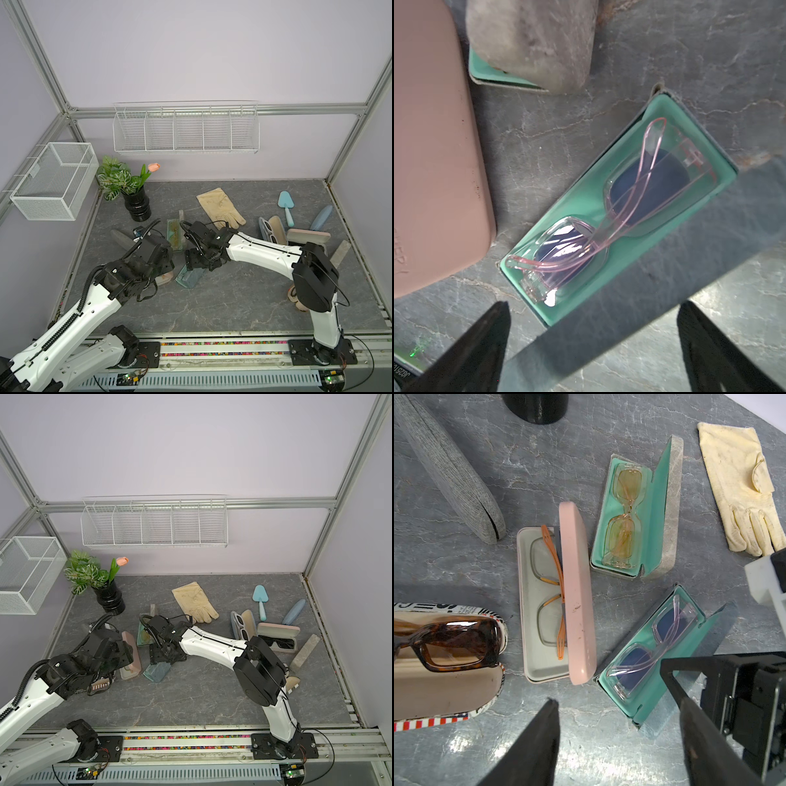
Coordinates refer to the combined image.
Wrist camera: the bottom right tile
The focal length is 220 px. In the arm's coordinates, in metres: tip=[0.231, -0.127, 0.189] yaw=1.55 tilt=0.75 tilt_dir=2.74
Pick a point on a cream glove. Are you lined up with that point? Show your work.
Cream glove: pixel (739, 489)
Going straight down, the gripper lands at: (576, 676)
Offset right in the image ≈ 0.288 m
Offset up in the image ≈ 0.268 m
Image right, in the arm's axes = (cos(yaw), sin(yaw)) = (cos(1.55), sin(1.55)) = (0.021, 1.000)
Image up, in the arm's axes = (-sin(yaw), cos(yaw)) = (-1.000, 0.021)
Move = offset right · image right + offset up · image up = 0.288 · (0.021, 1.000) + 0.268 · (-1.000, 0.021) = (-0.262, 0.294) m
New position = tip + move = (0.231, -0.127) + (-0.262, 0.294) = (-0.031, 0.167) m
Distance to move = √((-0.262)² + 0.294²) = 0.394 m
Lined up (within 0.02 m)? 0.394 ≥ 0.02, so no
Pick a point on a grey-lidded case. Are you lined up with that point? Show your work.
Grey-lidded case: pixel (670, 505)
Going straight down, the gripper lands at: (576, 676)
Offset right in the image ≈ 0.098 m
Offset up in the image ≈ 0.163 m
Image right, in the arm's axes = (cos(yaw), sin(yaw)) = (cos(1.55), sin(1.55)) = (0.021, 1.000)
Image up, in the arm's axes = (-sin(yaw), cos(yaw)) = (-1.000, 0.021)
Move = offset right · image right + offset up · image up = 0.098 · (0.021, 1.000) + 0.163 · (-1.000, 0.021) = (-0.161, 0.101) m
New position = tip + move = (0.231, -0.127) + (-0.161, 0.101) = (0.070, -0.026) m
Distance to move = √((-0.161)² + 0.101²) = 0.190 m
Lined up (within 0.02 m)? 0.190 ≥ 0.02, so no
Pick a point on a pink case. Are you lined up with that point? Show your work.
Pink case: pixel (574, 590)
Going straight down, the gripper lands at: (576, 676)
Offset right in the image ≈ -0.003 m
Offset up in the image ≈ 0.069 m
Image right, in the arm's axes = (cos(yaw), sin(yaw)) = (cos(1.55), sin(1.55)) = (0.021, 1.000)
Image up, in the arm's axes = (-sin(yaw), cos(yaw)) = (-1.000, 0.021)
Move = offset right · image right + offset up · image up = -0.003 · (0.021, 1.000) + 0.069 · (-1.000, 0.021) = (-0.069, -0.002) m
New position = tip + move = (0.231, -0.127) + (-0.069, -0.002) = (0.162, -0.129) m
Distance to move = √((-0.069)² + (-0.002)²) = 0.069 m
Lined up (within 0.02 m)? 0.069 ≥ 0.02, so no
